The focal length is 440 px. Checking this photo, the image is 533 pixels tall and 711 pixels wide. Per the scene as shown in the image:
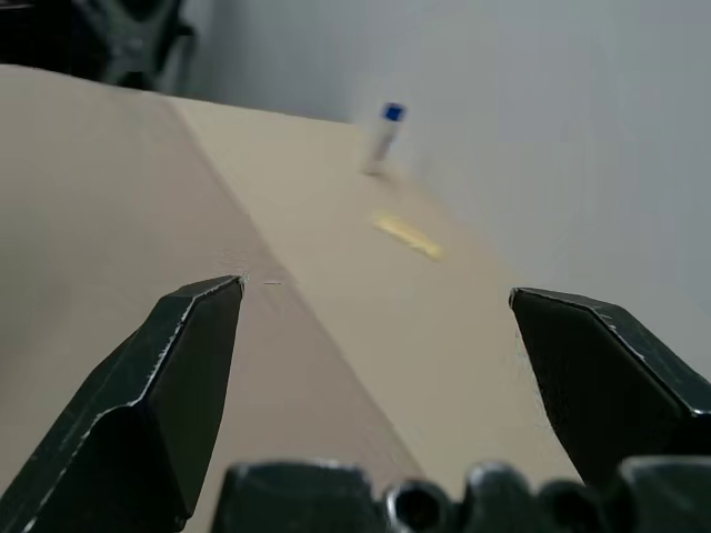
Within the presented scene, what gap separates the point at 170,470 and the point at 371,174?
76.6 centimetres

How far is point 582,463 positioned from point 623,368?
22mm

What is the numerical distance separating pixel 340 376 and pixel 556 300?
31.7 cm

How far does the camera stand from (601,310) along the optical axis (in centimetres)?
7.4

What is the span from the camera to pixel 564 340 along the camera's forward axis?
0.266 ft

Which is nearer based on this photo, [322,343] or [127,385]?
[127,385]

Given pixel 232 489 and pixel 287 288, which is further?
pixel 287 288

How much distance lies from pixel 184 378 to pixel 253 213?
19.16 inches

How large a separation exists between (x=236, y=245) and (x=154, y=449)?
16.88 inches

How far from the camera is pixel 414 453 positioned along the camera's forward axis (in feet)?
1.17

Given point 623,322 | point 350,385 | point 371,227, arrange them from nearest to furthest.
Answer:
point 623,322 < point 350,385 < point 371,227

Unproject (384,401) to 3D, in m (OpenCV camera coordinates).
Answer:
(0.031, 0.120, 0.386)

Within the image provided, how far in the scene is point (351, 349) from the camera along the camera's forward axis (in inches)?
16.58

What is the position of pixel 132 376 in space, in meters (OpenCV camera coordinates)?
(-0.030, 0.015, 0.060)

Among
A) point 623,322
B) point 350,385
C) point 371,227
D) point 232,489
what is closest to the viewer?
point 232,489

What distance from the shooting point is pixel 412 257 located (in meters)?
0.63

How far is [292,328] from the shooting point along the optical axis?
41.0cm

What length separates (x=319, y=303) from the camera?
45.5 cm

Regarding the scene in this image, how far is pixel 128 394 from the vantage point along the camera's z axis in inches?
2.27

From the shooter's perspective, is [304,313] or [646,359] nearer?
[646,359]

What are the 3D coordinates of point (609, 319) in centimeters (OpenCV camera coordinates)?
(4.3, 0.9, 7.2)

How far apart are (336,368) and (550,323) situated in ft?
1.05

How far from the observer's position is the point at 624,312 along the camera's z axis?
0.07 meters
